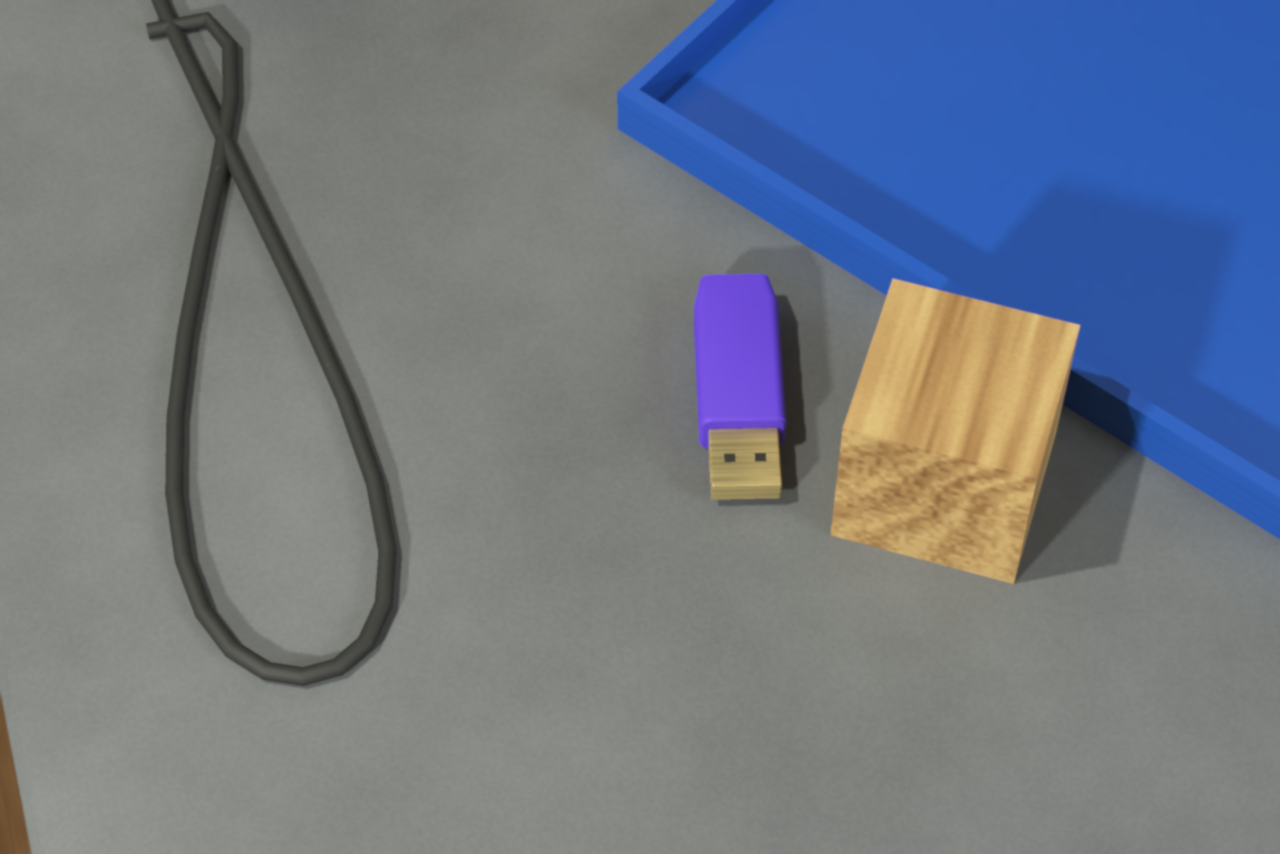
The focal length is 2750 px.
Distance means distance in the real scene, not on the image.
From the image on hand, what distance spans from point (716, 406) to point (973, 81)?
0.096m

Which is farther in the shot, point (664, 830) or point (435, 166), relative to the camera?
point (435, 166)

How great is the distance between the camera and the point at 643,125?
51.7cm

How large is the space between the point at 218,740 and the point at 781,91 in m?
0.169

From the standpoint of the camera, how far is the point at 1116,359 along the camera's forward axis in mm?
489

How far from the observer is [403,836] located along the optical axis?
17.26 inches

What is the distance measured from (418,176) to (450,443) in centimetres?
6.2

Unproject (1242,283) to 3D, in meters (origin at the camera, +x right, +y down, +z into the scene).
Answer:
(0.109, -0.026, 0.499)

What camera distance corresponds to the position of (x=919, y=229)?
19.92 inches

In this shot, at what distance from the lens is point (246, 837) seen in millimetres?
438

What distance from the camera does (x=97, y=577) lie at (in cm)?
46.6

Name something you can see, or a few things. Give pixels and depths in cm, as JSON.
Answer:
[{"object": "cube", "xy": [952, 430], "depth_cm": 44.5}]

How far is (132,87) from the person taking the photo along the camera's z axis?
529 millimetres

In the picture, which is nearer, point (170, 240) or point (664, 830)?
point (664, 830)

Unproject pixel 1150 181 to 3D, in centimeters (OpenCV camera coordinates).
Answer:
(9.5, -4.6, 51.3)

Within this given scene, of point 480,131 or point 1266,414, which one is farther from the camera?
point 480,131

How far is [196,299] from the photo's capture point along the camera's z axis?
19.54 inches

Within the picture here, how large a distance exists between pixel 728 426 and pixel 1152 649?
0.267 feet
